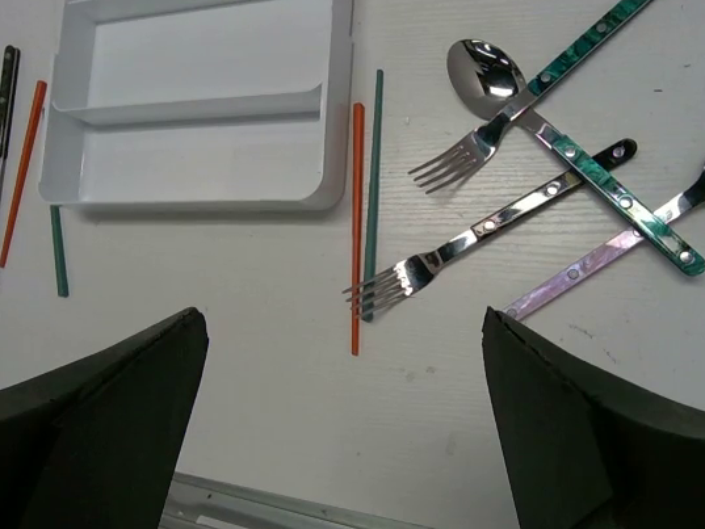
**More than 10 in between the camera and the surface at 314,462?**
Yes

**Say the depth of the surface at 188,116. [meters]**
0.433

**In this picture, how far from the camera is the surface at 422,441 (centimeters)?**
35.6

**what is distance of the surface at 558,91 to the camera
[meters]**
0.341

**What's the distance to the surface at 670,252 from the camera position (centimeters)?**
29.9

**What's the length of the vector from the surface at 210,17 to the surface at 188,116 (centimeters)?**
9.1

